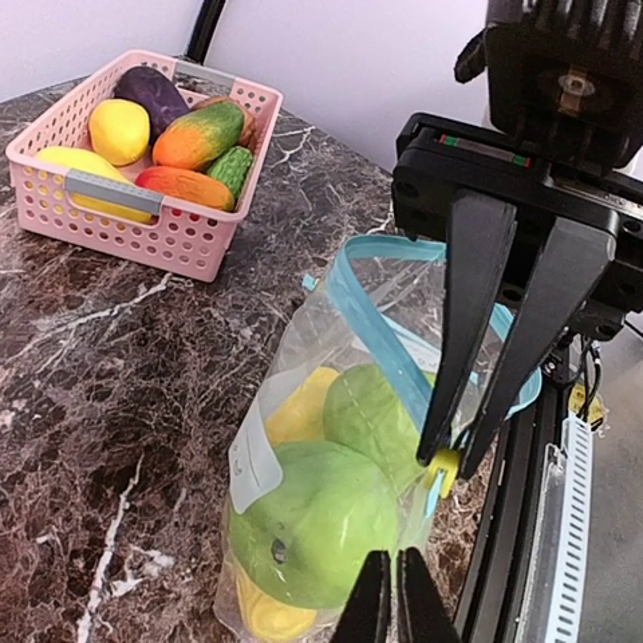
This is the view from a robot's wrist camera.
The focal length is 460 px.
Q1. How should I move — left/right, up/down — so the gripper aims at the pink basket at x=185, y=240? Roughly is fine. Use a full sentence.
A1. Before approaching the pink basket at x=185, y=240, the arm must first move 6 inches to the left and 0 inches up.

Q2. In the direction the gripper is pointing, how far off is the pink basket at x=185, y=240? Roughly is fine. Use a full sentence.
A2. The approach depth from the fingertips to the pink basket at x=185, y=240 is about 11 inches.

